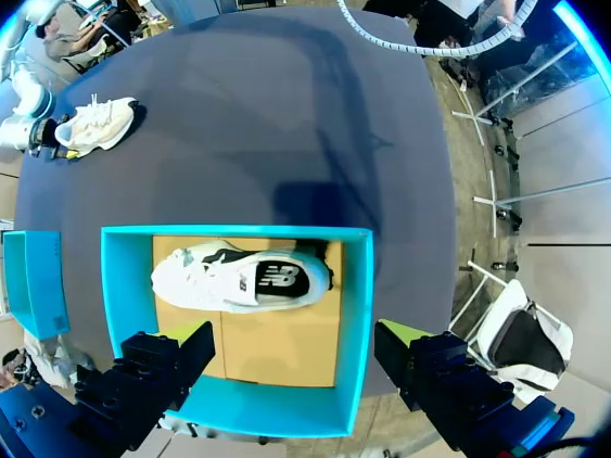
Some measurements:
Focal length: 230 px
The estimated distance from the surface at (392,86) to the surface at (423,310) is 47 cm.
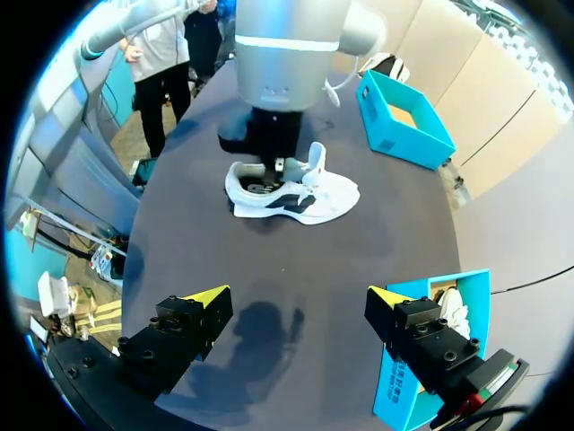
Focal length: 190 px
The estimated distance from the surface at (178,164) to the surface at (209,237) is 24 cm.
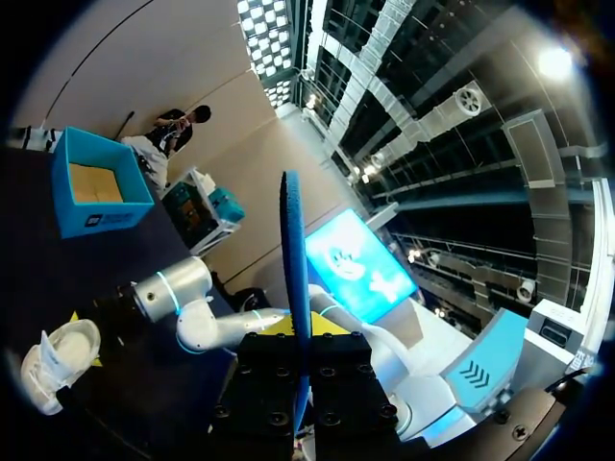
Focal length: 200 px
The estimated distance from the surface at (275,185) to the surface at (443,288) is 617 cm.
